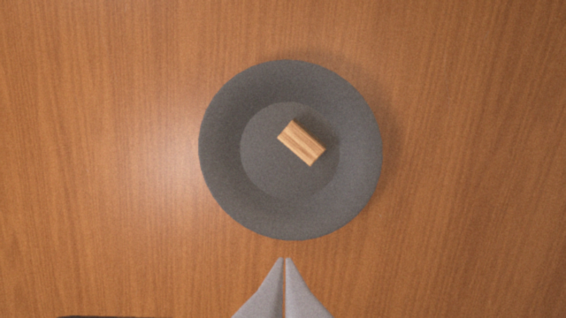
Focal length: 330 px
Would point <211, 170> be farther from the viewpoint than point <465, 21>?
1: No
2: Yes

2

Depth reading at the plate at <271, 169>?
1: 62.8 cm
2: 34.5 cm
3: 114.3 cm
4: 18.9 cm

2

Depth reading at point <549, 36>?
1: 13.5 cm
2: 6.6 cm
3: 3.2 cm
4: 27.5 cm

4

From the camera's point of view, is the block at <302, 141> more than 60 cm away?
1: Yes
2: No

2

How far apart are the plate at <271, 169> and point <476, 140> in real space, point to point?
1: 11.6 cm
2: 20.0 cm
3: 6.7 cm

2

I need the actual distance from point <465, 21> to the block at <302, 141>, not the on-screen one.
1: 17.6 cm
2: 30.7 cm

1

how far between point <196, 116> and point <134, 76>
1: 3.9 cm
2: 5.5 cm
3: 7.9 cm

3

